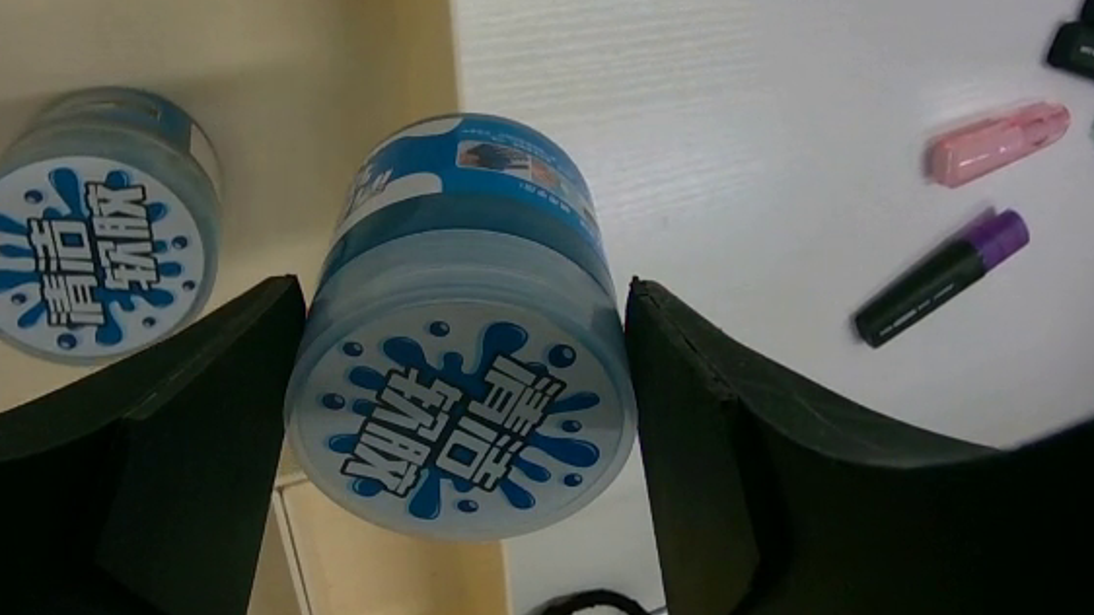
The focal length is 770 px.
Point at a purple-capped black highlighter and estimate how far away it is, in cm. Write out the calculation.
Location: (993, 240)
Edges: (861, 334), (1021, 219)
Size in pixels = sqrt((1021 - 861)^2 + (334 - 219)^2) = 197 px
Physical size ≈ 10.7 cm
Distance = focal length * physical size / size in pixels = 770 * 10.7 / 197 = 41.8 cm
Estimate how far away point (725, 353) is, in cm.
10.2
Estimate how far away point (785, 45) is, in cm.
33.7
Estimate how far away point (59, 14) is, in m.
0.240
